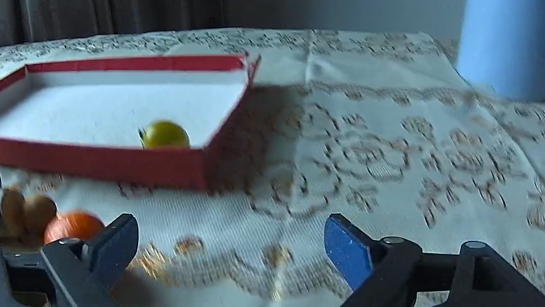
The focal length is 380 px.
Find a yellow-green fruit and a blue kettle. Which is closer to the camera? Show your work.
Yellow-green fruit: at (160, 134), depth ≈ 27.7 cm
Blue kettle: at (516, 45), depth ≈ 33.7 cm
Compare the depths: 27.7 < 33.7
Closer to the camera: yellow-green fruit
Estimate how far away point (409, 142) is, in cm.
29.7
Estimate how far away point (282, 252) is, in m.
0.206
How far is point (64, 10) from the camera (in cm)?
87.0
